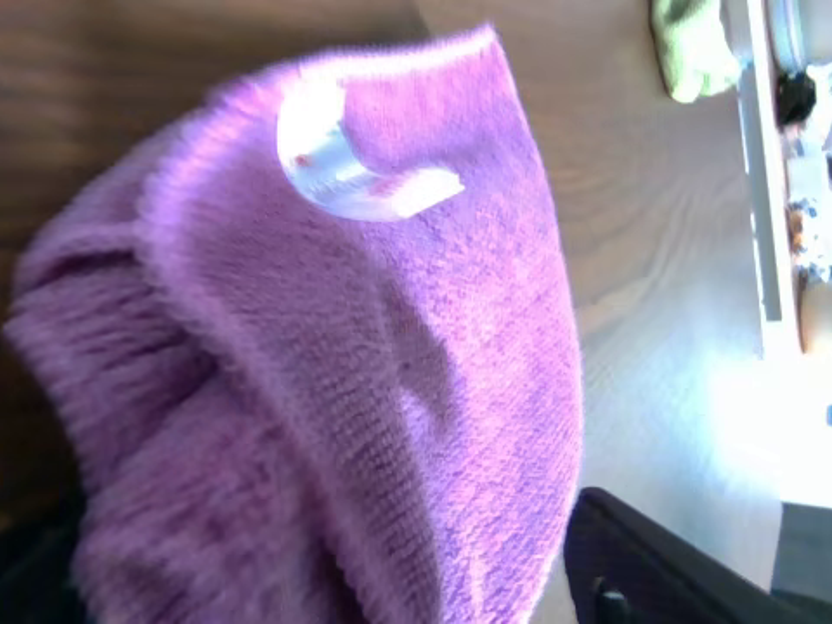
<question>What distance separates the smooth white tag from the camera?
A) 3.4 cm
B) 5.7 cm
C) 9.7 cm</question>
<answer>C)</answer>
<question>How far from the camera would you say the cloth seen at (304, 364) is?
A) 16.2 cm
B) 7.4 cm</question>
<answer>B)</answer>
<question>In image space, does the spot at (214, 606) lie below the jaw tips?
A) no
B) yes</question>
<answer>B)</answer>
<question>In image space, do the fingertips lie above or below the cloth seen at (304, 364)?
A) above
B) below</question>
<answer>B)</answer>
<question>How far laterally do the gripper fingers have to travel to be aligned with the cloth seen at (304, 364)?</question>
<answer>Left 0.4 cm</answer>
